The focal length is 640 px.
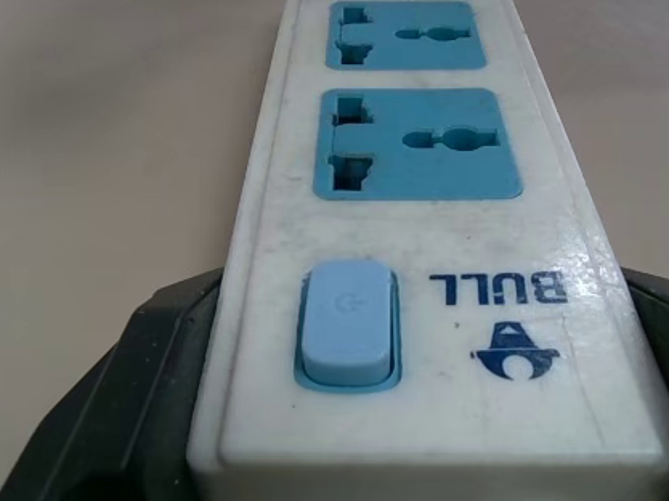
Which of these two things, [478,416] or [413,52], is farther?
[413,52]

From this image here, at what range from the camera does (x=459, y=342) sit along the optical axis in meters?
0.078

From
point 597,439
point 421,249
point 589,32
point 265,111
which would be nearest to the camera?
point 597,439

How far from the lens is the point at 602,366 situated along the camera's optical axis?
0.074m

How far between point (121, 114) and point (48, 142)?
0.064 ft

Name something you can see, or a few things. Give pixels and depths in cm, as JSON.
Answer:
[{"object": "pale blue switch", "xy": [348, 325], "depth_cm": 7.6}]

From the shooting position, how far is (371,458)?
2.67 inches

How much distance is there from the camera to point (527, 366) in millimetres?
75

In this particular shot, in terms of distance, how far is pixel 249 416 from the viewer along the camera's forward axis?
7.1 cm

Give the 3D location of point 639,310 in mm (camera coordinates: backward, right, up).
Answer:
(-84, 41, -8)

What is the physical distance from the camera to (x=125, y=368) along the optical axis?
0.234 ft

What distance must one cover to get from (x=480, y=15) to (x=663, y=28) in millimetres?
90

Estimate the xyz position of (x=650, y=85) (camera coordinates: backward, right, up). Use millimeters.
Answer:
(-174, 89, 46)

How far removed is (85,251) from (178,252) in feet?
0.064

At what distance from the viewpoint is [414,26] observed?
0.467 feet

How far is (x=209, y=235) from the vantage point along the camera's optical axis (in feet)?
0.447

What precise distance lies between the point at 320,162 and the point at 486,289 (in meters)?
0.038

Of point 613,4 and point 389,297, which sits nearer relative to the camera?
point 389,297
